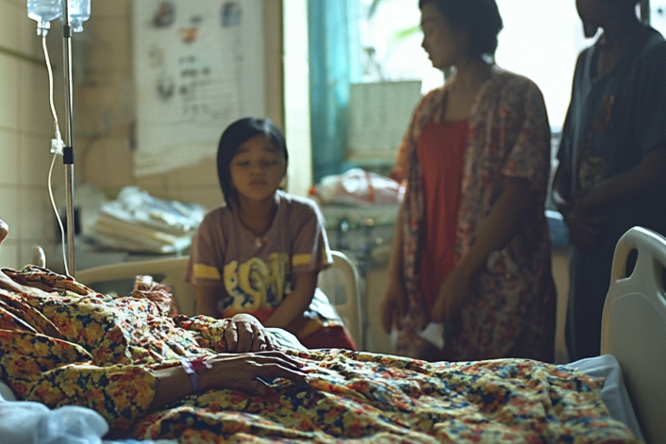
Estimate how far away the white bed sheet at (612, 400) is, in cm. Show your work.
Endpoints: (566, 364), (644, 439)
True span ≈ 19.1 cm
Span in the image = √((644 − 566)² + (439 − 364)²) = 108 px
Focal length ≈ 990 px
Distance from the camera = focal length × true span / span in the image = 990 × 19.1 / 108 = 175.1 cm
